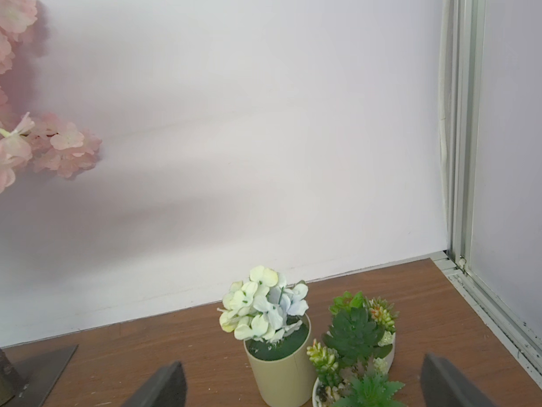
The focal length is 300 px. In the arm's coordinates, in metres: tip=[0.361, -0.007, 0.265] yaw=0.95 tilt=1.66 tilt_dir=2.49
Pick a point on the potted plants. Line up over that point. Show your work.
Potted plants: pixel (356, 382)
Where the gripper would land: below the image
Gap right in the image ≈ 0.020 m
Gap up in the image ≈ 0.142 m
Image right, in the arm's axes = (cos(yaw), sin(yaw)) = (cos(0.95), sin(0.95)) = (0.582, 0.813)
Image up, in the arm's axes = (-sin(yaw), cos(yaw)) = (-0.813, 0.582)
Move = gap right × image right + gap up × image up = 0.020 × (0.582, 0.813) + 0.142 × (-0.813, 0.582) = (-0.104, 0.099) m
New position = tip + move = (0.361, -0.007) + (-0.104, 0.099) = (0.257, 0.092) m
Distance to move = √((-0.104)² + 0.099²) = 0.144 m
Lined up before the move (within 0.02 m)? 0.144 ≥ 0.02, so no
